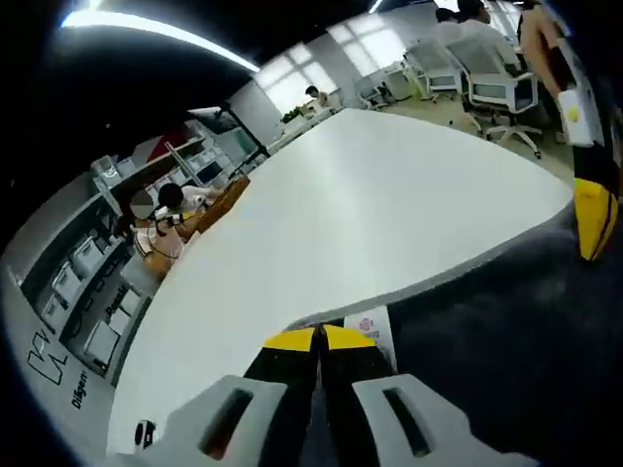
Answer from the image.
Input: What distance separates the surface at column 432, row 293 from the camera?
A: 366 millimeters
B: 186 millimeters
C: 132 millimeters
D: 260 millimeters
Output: C
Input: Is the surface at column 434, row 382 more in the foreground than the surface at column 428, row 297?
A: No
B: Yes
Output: B
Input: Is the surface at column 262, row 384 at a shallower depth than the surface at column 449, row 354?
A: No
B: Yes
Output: B
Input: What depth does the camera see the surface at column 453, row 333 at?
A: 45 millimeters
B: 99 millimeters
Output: B
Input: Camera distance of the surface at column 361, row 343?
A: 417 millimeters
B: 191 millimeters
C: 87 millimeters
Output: C
